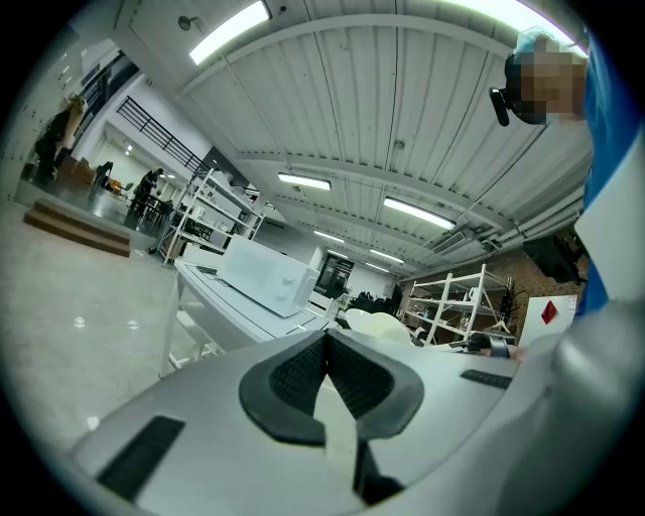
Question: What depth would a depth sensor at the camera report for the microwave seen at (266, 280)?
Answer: 25.3 in.

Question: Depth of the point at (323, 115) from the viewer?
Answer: 61.1 in.

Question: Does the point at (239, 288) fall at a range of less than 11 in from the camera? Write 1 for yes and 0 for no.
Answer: 0

